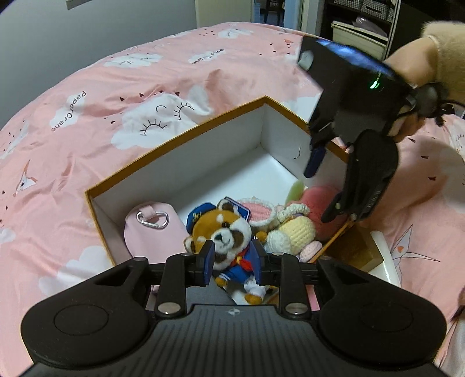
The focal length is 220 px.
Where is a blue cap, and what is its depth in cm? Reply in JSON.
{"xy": [205, 207], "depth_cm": 26.5}
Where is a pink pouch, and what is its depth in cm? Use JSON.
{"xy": [155, 244], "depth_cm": 26.0}
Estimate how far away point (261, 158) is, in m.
0.39
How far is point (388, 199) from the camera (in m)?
0.28
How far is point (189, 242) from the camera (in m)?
0.25
